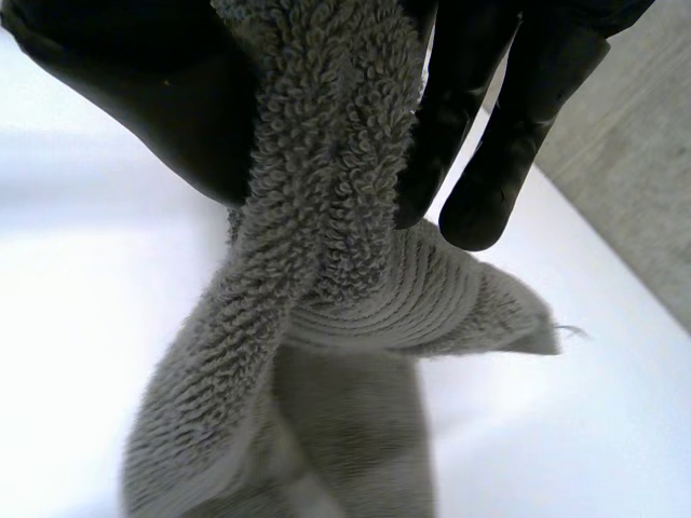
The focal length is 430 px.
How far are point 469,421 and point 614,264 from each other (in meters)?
0.43

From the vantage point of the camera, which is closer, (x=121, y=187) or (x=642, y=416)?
(x=121, y=187)

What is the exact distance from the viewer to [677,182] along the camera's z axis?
1.874 ft

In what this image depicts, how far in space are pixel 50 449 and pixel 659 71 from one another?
2.504 feet

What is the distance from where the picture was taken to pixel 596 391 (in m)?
0.42

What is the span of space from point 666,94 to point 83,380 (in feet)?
2.39

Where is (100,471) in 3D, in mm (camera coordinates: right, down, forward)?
(-120, 108, 210)

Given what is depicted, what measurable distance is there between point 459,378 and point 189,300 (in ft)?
0.74

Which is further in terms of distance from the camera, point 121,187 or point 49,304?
point 121,187

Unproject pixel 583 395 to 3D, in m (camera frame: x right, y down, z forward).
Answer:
(0.234, 0.136, 0.408)

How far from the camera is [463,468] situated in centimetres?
30.5

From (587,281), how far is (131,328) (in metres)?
0.54

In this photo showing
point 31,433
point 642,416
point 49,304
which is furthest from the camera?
point 642,416

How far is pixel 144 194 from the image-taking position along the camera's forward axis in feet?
1.05

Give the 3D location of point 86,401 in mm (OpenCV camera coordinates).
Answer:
(-136, 78, 225)

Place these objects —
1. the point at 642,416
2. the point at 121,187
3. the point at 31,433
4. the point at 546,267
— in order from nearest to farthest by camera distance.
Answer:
the point at 31,433 < the point at 121,187 < the point at 642,416 < the point at 546,267

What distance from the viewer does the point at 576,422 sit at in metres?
0.38

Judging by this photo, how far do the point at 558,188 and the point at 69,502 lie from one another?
0.73 meters

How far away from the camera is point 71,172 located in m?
0.31

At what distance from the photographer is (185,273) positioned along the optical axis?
0.965 ft

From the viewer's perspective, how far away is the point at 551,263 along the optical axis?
53.9cm

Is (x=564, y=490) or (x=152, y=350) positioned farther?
(x=564, y=490)

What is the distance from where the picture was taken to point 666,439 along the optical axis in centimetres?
42.0
